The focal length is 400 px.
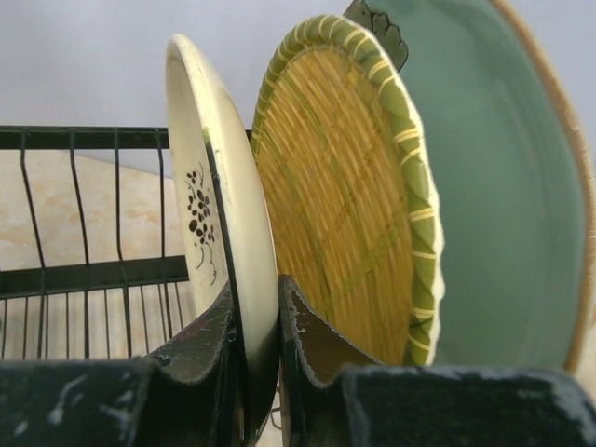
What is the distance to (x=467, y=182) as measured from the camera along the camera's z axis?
11.8 centimetres

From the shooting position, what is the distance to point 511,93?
106 mm

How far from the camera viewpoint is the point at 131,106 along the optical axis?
435mm

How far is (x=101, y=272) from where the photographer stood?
378mm

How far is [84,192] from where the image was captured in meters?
0.47

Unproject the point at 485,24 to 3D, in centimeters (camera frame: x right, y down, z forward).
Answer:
(5.1, -5.4, 11.2)

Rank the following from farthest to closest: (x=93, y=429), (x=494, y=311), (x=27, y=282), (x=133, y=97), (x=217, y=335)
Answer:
1. (x=133, y=97)
2. (x=27, y=282)
3. (x=494, y=311)
4. (x=217, y=335)
5. (x=93, y=429)

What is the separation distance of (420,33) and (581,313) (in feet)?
0.32

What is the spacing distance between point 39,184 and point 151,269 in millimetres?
199

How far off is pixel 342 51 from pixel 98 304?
0.38 m

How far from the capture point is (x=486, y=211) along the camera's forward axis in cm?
11.3

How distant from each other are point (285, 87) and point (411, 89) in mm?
77

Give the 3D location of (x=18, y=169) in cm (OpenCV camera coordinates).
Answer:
(-33.7, -6.5, 46.3)

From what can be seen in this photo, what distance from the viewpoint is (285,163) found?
223 millimetres

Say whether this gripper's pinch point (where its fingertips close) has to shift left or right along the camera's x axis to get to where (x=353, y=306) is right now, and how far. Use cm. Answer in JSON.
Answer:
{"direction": "right", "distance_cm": 3.6}

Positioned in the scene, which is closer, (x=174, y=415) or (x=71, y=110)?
(x=174, y=415)

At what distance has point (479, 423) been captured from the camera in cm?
3.1

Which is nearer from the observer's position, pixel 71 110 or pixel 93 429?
pixel 93 429

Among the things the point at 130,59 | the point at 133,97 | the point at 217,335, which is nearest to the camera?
the point at 217,335

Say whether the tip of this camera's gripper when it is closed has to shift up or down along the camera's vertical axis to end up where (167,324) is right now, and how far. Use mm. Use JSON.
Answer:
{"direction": "down", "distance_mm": 84}

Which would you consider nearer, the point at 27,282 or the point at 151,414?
the point at 151,414

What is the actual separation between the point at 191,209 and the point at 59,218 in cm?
31.3

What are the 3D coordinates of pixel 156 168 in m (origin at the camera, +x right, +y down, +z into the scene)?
(-0.181, -0.071, 0.507)

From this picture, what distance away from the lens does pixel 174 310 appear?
16.55 inches

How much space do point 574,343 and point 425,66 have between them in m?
0.09

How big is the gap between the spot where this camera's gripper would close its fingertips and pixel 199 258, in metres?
0.08

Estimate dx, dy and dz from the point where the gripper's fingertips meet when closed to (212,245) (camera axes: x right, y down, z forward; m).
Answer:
(-0.033, -0.010, 0.063)
